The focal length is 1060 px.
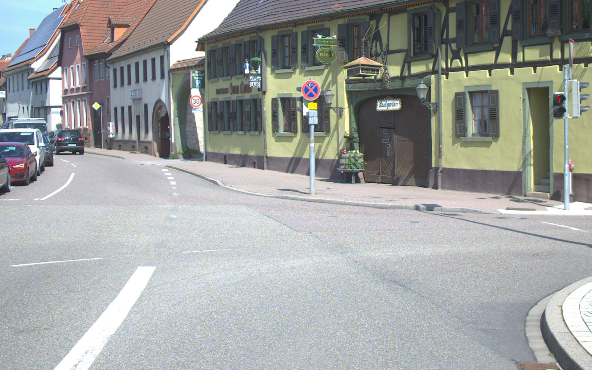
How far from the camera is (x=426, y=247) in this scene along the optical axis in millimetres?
17387

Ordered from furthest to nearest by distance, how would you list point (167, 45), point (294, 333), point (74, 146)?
1. point (74, 146)
2. point (167, 45)
3. point (294, 333)

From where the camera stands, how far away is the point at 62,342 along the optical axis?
875 cm

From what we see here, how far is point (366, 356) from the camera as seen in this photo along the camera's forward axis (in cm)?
831

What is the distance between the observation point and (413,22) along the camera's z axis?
35.5 metres

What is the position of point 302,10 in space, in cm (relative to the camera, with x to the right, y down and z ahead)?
(36, -677, 4233)

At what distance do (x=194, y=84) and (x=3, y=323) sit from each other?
45894mm

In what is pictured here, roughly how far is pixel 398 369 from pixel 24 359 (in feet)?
9.49

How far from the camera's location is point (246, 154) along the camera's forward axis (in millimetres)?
47416

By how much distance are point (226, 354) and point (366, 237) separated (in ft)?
37.1

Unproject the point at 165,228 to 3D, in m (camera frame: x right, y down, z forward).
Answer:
(-2.57, 0.93, 21.11)

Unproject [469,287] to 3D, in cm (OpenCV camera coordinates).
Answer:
(207, 124, 1245)

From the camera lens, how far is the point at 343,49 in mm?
38706

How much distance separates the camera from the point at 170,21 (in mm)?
65309

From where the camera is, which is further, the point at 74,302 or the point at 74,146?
the point at 74,146

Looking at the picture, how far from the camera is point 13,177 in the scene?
3066cm

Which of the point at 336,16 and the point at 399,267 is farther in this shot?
the point at 336,16

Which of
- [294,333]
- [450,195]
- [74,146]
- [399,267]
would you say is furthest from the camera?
[74,146]

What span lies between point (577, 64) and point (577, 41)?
6.77 feet

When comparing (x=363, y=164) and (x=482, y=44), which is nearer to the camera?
(x=482, y=44)

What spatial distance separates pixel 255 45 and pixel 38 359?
128ft

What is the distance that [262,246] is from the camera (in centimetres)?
1757

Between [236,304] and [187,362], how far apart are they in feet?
9.84
